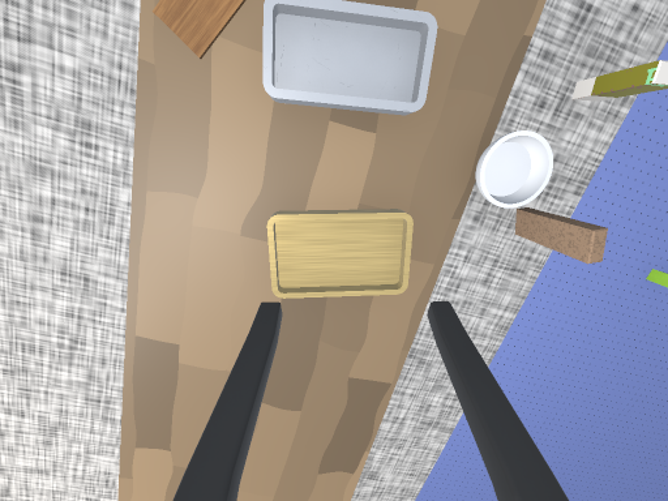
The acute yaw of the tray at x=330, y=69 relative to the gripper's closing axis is 5 degrees.
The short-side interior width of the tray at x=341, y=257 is 6 centimeters.
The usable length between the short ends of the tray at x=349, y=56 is 9 centimeters.
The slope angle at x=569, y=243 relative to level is 90 degrees.
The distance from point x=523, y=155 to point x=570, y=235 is 7 centimeters.
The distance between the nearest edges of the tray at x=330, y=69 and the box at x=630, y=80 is 11 centimeters.
